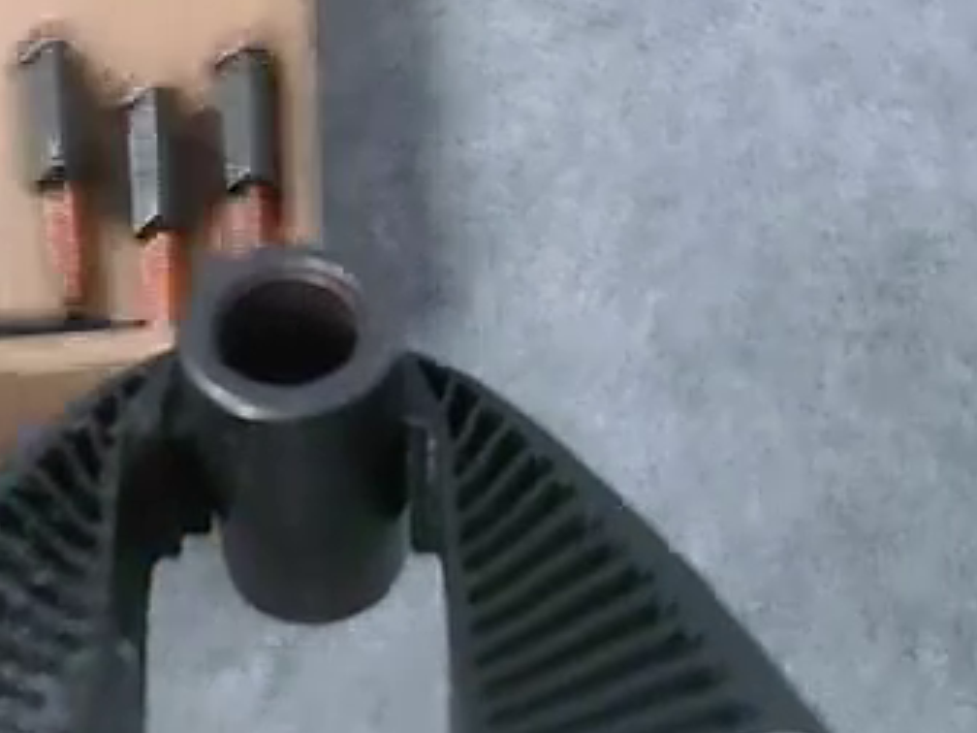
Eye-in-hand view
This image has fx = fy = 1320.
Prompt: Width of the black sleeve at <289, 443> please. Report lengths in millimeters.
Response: 19

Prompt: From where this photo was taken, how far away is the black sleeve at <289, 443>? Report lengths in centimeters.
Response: 11.5

